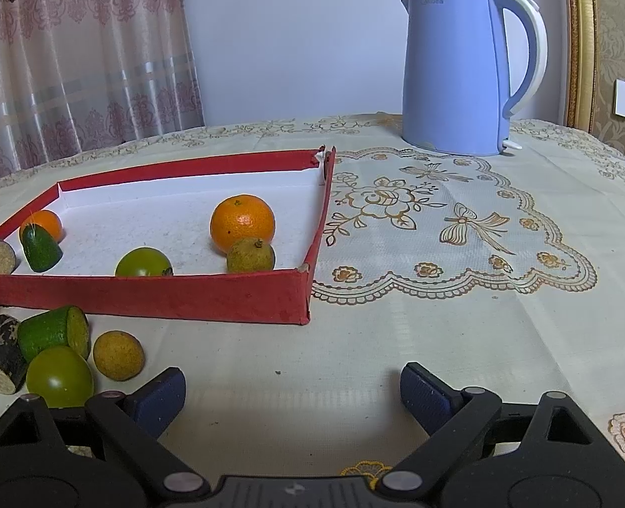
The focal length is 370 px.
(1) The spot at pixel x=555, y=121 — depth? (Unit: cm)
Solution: About 75.6 centimeters.
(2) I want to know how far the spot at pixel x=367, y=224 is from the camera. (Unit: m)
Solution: About 0.284 meters.
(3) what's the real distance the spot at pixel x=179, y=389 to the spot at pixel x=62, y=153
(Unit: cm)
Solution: About 110.4 centimeters.
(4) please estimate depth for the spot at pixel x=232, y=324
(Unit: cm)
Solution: About 19.5 centimeters.
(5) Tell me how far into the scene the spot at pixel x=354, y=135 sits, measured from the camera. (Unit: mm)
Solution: About 512 millimeters.
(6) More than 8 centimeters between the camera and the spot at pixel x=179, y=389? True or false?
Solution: True.
